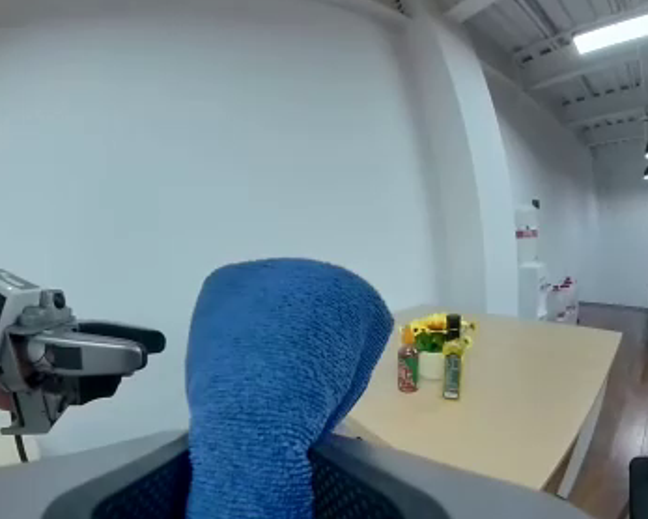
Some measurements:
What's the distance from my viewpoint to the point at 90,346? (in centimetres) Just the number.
16.3
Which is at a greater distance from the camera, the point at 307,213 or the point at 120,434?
point at 307,213
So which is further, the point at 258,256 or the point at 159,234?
point at 258,256
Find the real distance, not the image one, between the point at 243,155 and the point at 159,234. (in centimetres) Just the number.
49.4
